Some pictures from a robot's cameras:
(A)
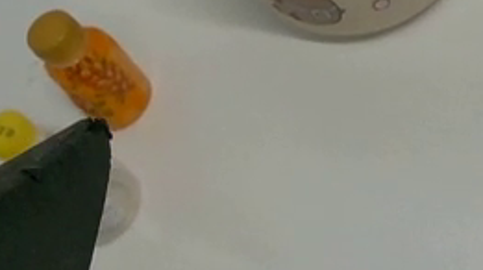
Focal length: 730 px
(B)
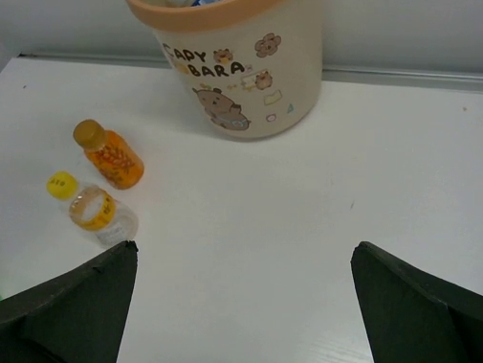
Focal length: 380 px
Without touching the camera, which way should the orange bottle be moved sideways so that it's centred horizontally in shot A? Right.
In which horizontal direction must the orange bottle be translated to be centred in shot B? Right.
